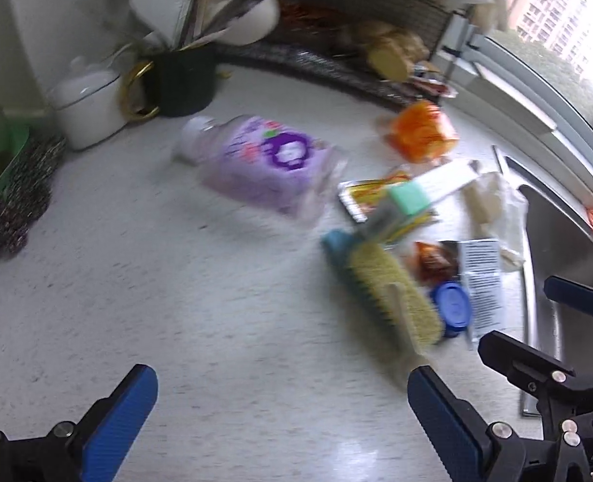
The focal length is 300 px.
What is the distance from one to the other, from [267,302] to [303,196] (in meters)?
0.078

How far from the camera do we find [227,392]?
0.164m

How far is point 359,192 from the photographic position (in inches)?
10.36

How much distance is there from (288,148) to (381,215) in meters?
0.083

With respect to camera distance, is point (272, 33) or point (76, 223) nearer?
point (76, 223)

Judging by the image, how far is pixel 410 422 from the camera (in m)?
0.172

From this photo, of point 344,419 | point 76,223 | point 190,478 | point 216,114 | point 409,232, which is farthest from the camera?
point 216,114

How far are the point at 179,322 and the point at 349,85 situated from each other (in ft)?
1.232

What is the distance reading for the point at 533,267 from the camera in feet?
0.947

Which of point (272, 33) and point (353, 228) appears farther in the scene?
point (272, 33)

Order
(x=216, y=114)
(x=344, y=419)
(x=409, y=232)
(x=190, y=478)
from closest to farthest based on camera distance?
(x=190, y=478), (x=344, y=419), (x=409, y=232), (x=216, y=114)

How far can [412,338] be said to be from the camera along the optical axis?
181mm

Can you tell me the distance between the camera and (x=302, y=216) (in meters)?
0.222

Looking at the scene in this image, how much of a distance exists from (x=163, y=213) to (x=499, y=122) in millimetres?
556

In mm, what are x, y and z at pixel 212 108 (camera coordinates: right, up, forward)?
(-91, 152, 300)

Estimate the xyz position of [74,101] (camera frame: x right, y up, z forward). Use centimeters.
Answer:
(-19.6, 13.7, 19.0)

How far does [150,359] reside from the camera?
16.4 centimetres

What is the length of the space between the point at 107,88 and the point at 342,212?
249 millimetres

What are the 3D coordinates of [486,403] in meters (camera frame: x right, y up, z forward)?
(0.168, -0.132, 0.187)

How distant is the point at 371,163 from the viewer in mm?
296

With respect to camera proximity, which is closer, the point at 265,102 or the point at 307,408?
the point at 307,408

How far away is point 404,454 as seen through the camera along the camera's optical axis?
0.159 metres

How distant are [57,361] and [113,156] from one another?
0.196 m
